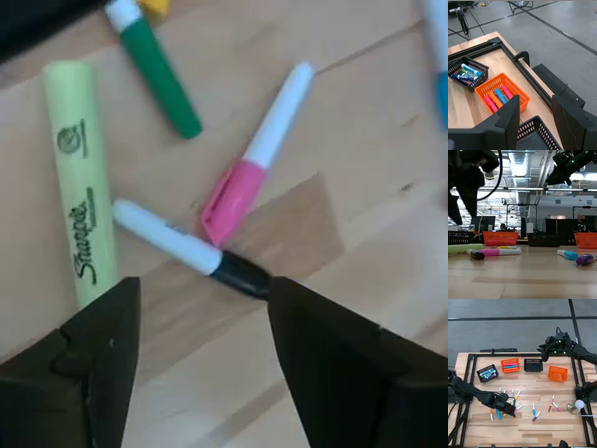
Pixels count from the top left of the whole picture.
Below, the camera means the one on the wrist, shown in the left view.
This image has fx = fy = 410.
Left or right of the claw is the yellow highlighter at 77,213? left
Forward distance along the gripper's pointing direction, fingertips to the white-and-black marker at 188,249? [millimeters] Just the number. 56
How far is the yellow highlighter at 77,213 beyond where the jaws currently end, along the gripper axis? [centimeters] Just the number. 3.7
